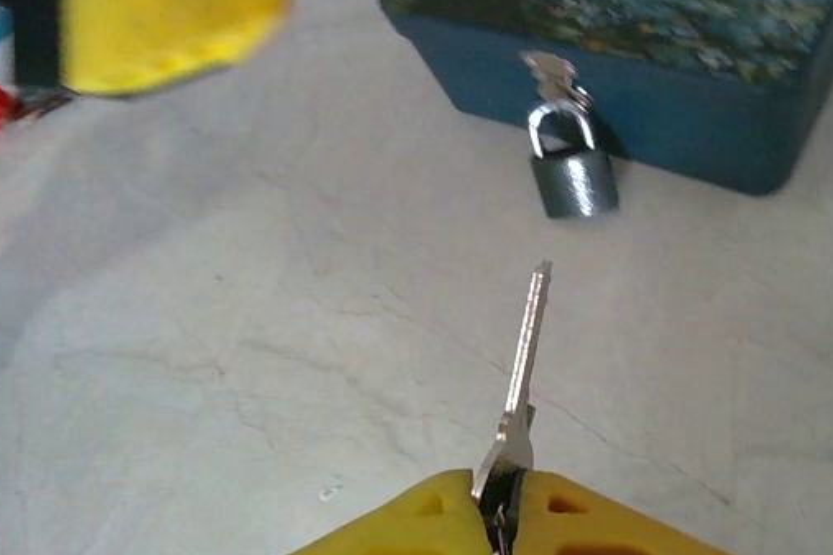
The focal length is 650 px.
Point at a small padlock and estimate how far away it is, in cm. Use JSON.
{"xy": [575, 178], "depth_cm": 26.1}
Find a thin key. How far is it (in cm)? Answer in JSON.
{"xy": [510, 454], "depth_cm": 8.9}
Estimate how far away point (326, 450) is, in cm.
28.1
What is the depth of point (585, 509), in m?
0.079
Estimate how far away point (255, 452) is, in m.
0.293
